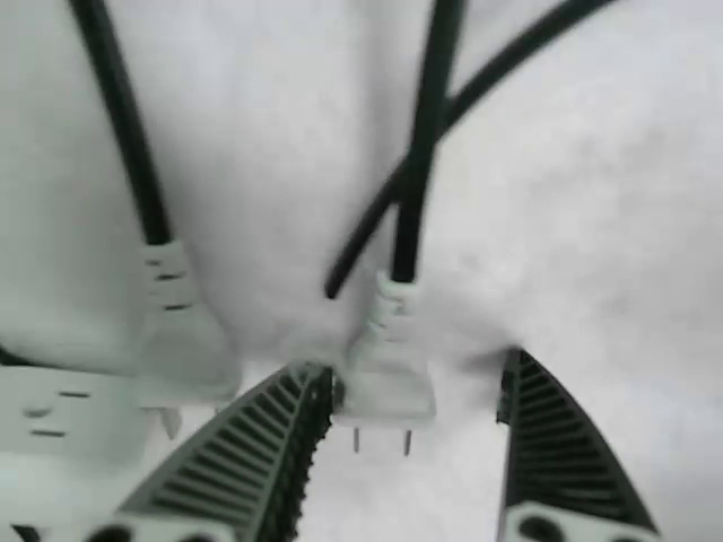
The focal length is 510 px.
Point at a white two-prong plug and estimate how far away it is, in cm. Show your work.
Location: (385, 383)
Endpoints: (344, 359), (426, 367)
Apparent size = sqrt((426 - 344)^2 + (367 - 359)^2) = 82 px
True size: about 1.9 cm
Distance = focal length * true size / apparent size = 510 * 1.9 / 82 = 11.8 cm
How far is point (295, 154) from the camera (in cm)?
9.3
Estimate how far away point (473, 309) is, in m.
0.111
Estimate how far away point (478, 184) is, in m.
0.092
